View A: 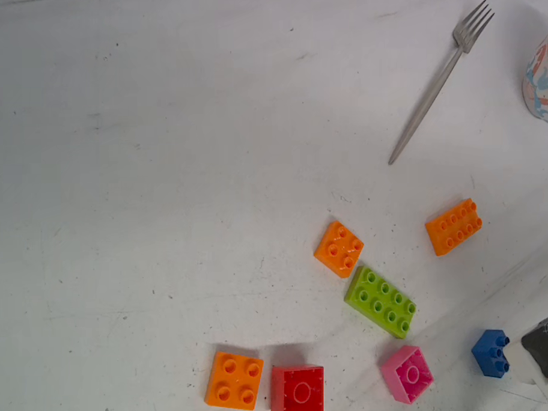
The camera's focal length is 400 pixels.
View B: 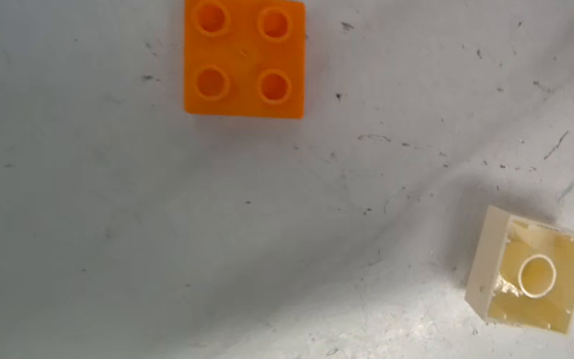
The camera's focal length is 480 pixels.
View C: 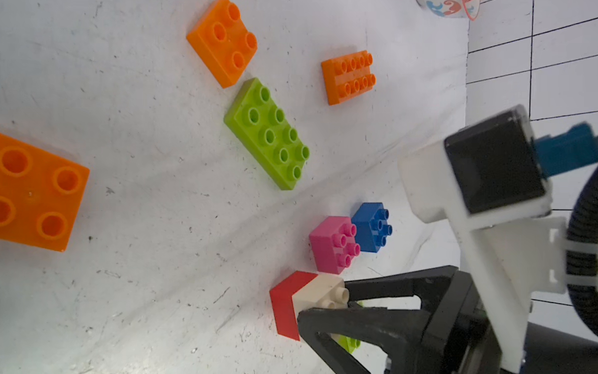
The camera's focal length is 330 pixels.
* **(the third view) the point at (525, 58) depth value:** 63.9 cm
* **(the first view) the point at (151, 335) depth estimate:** 25.7 cm
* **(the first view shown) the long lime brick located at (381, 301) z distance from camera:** 31.5 cm
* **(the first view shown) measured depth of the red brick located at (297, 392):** 27.0 cm
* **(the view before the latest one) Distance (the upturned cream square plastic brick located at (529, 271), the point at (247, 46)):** 10.3 cm
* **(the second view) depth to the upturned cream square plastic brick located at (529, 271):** 13.4 cm
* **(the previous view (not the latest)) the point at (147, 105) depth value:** 15.4 cm
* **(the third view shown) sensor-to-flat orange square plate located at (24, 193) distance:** 10.5 cm
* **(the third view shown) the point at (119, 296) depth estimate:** 13.8 cm
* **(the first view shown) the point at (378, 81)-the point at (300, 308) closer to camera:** The point at (300, 308)
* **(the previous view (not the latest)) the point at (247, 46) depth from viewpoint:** 14.2 cm
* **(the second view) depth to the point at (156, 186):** 15.7 cm
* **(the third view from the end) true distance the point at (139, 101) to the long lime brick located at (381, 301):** 22.1 cm
